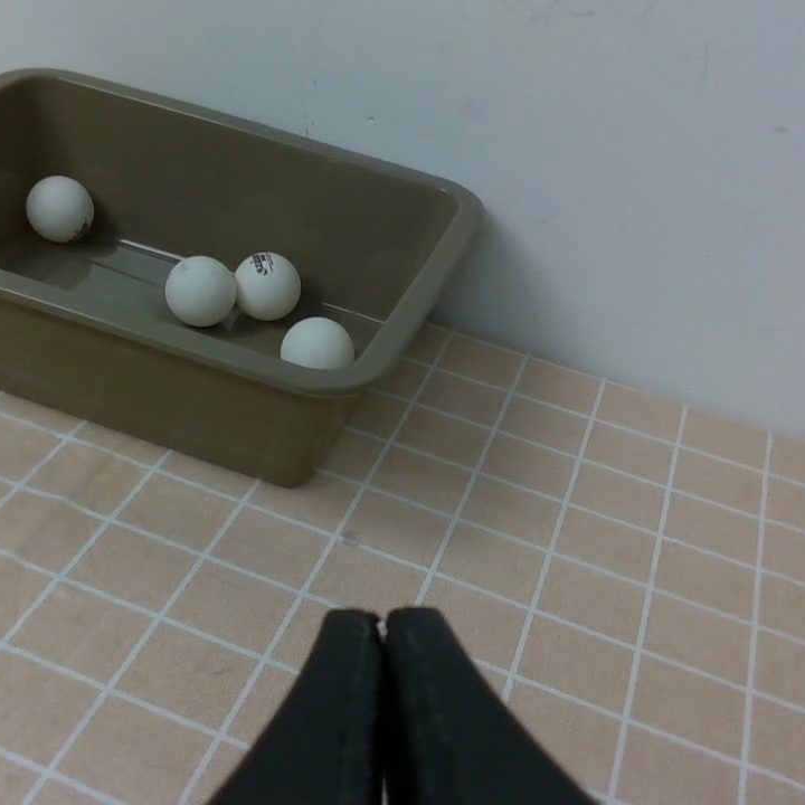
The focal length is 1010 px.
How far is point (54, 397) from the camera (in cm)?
50.5
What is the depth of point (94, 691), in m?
0.39
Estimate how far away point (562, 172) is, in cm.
55.6
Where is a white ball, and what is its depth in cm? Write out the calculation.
Position in the image: (56, 205)
Opposite edges: (35, 184), (83, 232)
Apparent size = √((83 - 35)² + (232 - 184)²) = 68 px
Actual size ≈ 3.9 cm
Distance from the camera = focal length · actual size / apparent size = 1010 · 3.9 / 68 = 57.9 cm
